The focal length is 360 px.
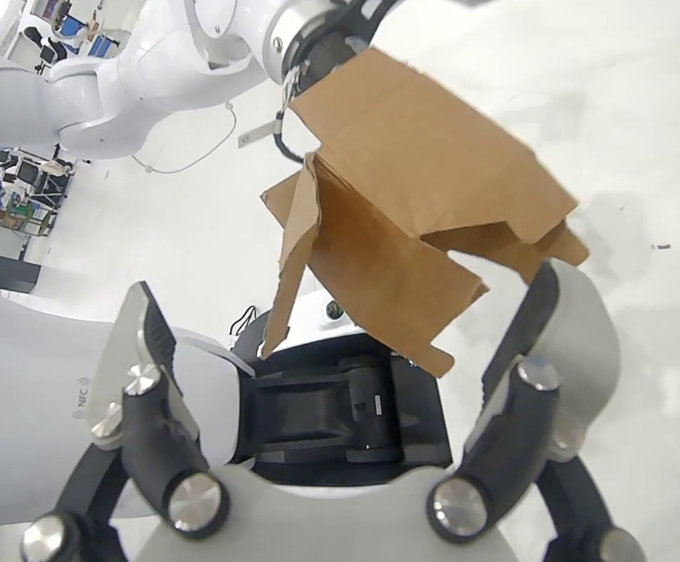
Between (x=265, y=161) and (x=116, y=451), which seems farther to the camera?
(x=265, y=161)

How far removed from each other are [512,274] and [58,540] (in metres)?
0.361

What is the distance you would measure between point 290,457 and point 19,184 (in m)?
5.404

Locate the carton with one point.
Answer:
[424,183]

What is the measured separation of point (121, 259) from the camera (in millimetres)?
2869

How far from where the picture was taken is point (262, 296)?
169.6 centimetres

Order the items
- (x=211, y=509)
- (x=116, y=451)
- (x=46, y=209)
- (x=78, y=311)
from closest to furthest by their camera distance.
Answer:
(x=211, y=509), (x=116, y=451), (x=78, y=311), (x=46, y=209)

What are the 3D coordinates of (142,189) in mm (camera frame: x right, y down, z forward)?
(-1689, -797, 3010)

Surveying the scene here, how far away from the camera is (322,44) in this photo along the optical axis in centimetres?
22.2

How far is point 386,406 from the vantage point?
82.5 cm

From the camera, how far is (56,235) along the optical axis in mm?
4380

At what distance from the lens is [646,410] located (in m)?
0.264

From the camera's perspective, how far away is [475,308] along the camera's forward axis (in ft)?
1.178

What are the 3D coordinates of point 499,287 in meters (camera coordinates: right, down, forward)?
(0.157, 0.006, 0.348)

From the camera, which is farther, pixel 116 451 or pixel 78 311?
pixel 78 311

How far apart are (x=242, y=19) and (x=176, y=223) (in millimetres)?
2446

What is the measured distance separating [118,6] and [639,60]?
5.658 metres

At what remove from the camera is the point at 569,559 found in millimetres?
67
